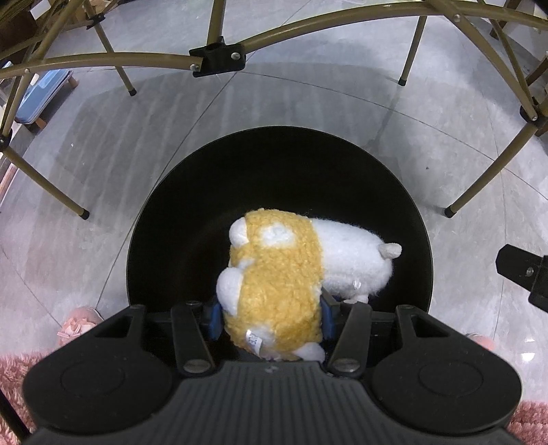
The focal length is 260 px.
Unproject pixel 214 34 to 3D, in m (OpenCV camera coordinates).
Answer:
(-0.057, -0.188, 0.191)

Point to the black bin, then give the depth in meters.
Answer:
[165,205], 0.194 meters

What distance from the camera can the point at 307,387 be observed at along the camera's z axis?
52mm

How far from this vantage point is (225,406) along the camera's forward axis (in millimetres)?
45

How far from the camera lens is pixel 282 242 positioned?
0.143 meters

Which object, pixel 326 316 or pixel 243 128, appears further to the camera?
pixel 243 128

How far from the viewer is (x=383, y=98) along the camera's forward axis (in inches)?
22.74

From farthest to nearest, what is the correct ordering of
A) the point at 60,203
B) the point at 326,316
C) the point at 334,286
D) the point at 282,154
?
the point at 60,203 → the point at 282,154 → the point at 334,286 → the point at 326,316

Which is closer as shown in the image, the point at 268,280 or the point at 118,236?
the point at 268,280

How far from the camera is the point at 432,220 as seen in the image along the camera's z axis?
0.453 meters

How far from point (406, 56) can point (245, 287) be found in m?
0.977

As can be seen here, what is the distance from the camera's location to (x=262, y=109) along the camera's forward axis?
1.870ft

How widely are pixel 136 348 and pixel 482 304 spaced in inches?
23.23

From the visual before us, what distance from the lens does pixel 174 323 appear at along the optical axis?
83 millimetres

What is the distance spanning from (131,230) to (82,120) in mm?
536

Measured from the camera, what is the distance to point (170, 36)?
791mm

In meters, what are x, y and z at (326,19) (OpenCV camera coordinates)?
(0.044, -0.170, 0.153)

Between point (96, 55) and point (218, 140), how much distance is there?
154 mm
